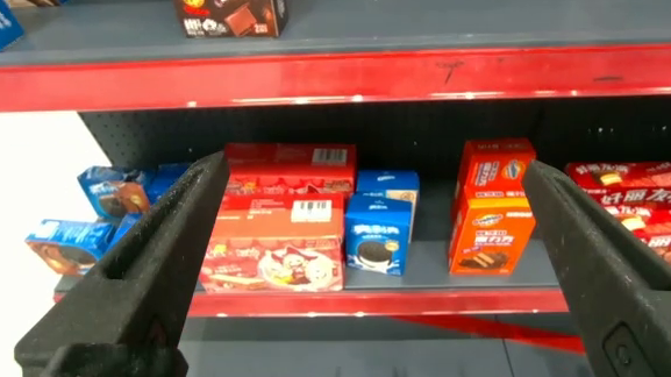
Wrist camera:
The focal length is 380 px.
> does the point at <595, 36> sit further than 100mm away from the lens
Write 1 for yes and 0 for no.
1
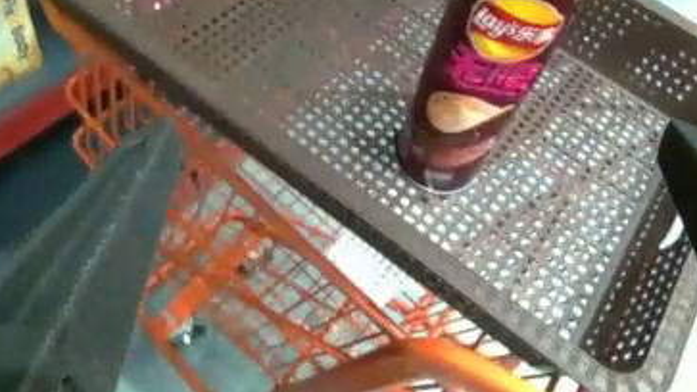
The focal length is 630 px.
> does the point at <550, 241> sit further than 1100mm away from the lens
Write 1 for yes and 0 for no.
0
